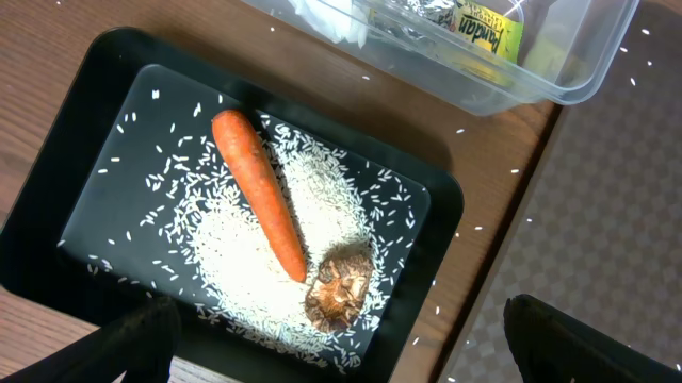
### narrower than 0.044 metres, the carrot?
Yes

